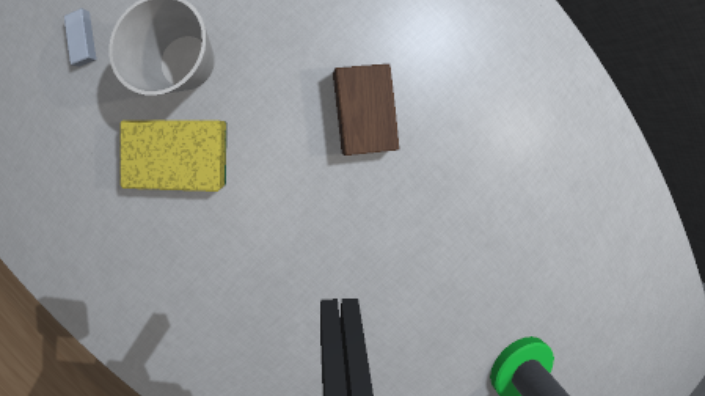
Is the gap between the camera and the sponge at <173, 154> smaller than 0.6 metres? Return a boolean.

true

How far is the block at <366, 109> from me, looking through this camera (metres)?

0.354 metres

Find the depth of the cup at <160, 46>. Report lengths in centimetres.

33.4 centimetres

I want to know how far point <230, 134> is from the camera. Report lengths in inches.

14.7 inches

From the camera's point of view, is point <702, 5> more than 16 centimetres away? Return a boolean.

true

